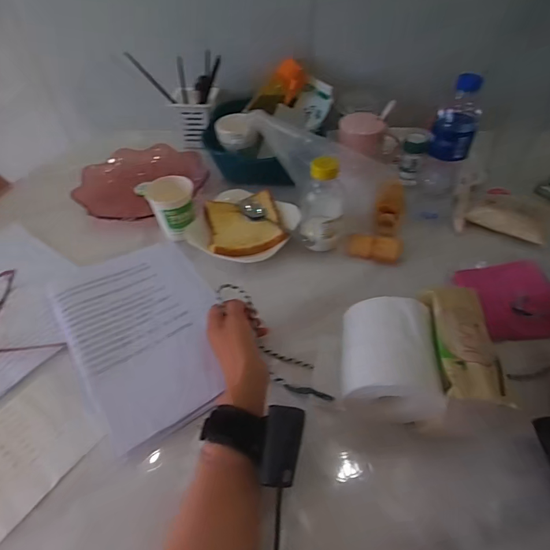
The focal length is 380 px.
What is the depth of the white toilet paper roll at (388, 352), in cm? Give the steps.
Edges: (393, 296), (394, 422)
Actual span ≈ 13.8 cm
Apparent span = √((394 - 393)² + (422 - 296)²) = 126 px
Distance = focal length · actual span / apparent span = 380 · 13.8 / 126 = 41.6 cm
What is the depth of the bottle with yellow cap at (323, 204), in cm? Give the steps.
Edges: (326, 155), (318, 252)
Actual span ≈ 14.4 cm
Apparent span = √((326 - 318)² + (252 - 155)²) = 97 px
Distance = focal length · actual span / apparent span = 380 · 14.4 / 97 = 56.4 cm
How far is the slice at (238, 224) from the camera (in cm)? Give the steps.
Edges: (209, 246), (287, 231)
Actual span ≈ 13.1 cm
Apparent span = √((287 - 209)² + (246 - 231)²) = 79 px
Distance = focal length · actual span / apparent span = 380 · 13.1 / 79 = 63.0 cm
